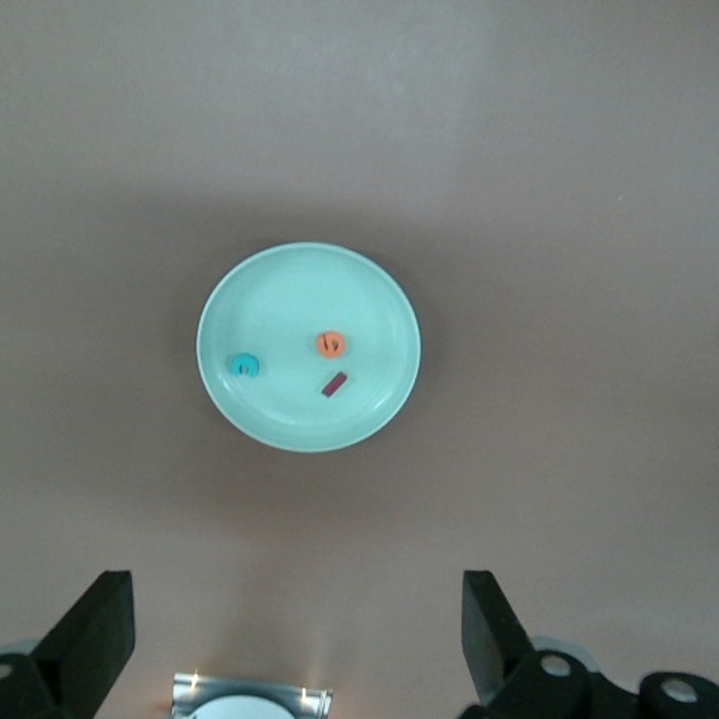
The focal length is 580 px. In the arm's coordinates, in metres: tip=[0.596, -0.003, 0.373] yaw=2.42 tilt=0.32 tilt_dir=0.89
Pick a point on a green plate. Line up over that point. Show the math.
Green plate: pixel (286, 300)
Where the gripper would land: (315, 266)
Offset right in the picture ≈ -0.027 m
Offset up in the picture ≈ -0.030 m
Picture right, in the arm's axes = (cos(yaw), sin(yaw)) = (cos(2.42), sin(2.42)) = (-0.751, 0.661)
Picture up, in the arm's axes = (-sin(yaw), cos(yaw)) = (-0.661, -0.751)
Move = offset right × picture right + offset up × picture up = -0.027 × (-0.751, 0.661) + (-0.030) × (-0.661, -0.751) = (0.040, 0.005) m
Target = tip + move = (0.596, -0.003) + (0.040, 0.005) = (0.636, 0.002) m
Length of the move = √(0.040² + 0.005²) = 0.040 m
Lined up before moving (within 0.02 m)? 0.040 ≥ 0.02, so no
